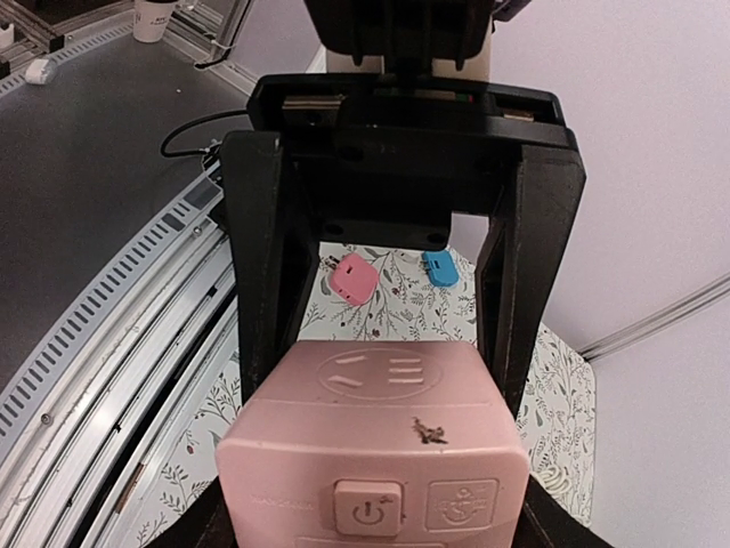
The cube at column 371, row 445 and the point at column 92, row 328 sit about 37.9 cm from each other.
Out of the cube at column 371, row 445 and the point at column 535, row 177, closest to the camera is the cube at column 371, row 445.
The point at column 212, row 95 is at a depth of 56.3 cm.
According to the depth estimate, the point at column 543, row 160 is 9.3 cm from the camera.
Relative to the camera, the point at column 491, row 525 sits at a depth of 6.2 cm.
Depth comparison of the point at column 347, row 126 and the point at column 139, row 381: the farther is the point at column 139, row 381.
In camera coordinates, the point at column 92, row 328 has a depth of 32.2 cm.
